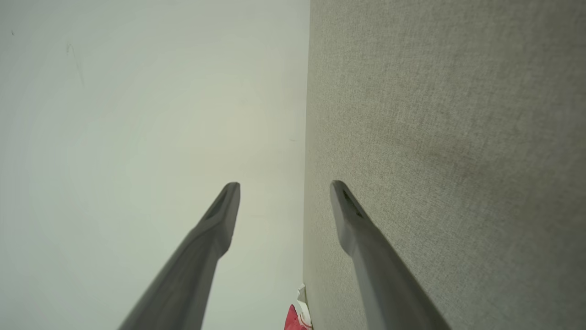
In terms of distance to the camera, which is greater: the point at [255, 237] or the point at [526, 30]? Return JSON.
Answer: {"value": "point at [255, 237]"}
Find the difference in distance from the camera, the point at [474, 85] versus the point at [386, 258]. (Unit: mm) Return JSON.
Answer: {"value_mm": 34}
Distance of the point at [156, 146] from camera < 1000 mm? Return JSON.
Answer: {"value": true}
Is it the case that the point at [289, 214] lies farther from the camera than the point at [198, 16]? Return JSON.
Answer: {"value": true}
